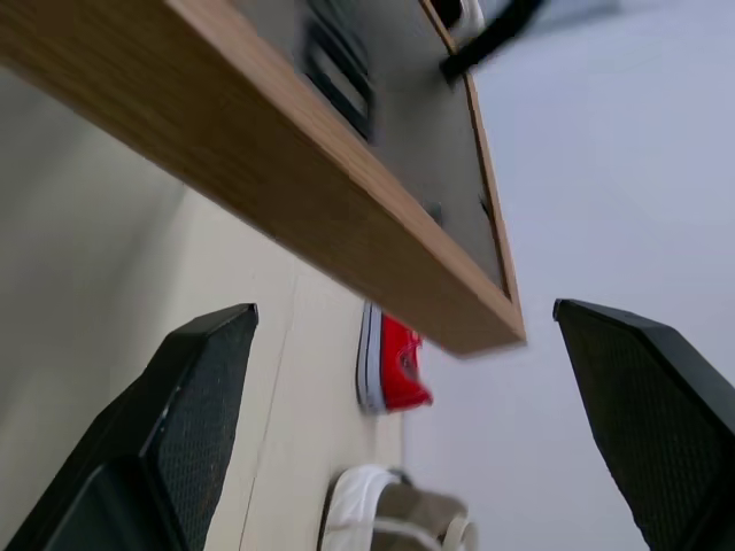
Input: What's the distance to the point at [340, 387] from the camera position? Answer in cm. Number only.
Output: 45
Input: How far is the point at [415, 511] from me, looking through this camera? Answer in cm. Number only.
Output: 35
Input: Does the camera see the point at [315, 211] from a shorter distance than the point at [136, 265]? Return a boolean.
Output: true
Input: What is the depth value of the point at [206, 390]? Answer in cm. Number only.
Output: 7
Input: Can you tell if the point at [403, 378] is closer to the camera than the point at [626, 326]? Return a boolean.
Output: false
